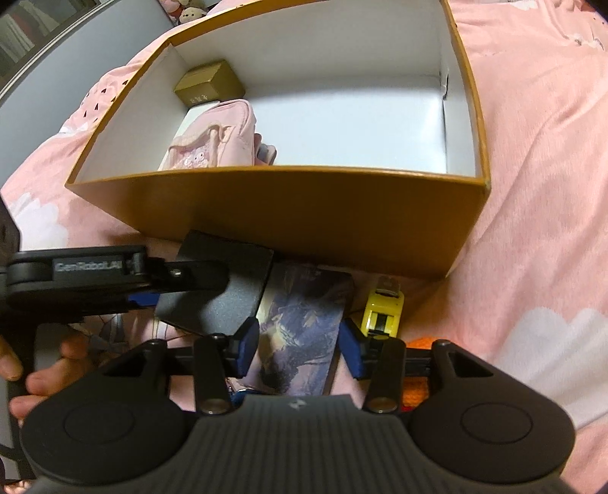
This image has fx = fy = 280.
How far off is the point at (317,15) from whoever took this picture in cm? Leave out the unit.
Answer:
19.4
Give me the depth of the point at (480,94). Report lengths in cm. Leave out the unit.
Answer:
17.0
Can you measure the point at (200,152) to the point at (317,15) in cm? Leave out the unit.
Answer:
17.0
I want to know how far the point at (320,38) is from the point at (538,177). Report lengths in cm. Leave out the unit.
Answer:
23.2
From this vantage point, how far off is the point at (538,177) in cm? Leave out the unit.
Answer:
11.6
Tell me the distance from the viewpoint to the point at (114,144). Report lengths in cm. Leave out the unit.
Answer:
22.4
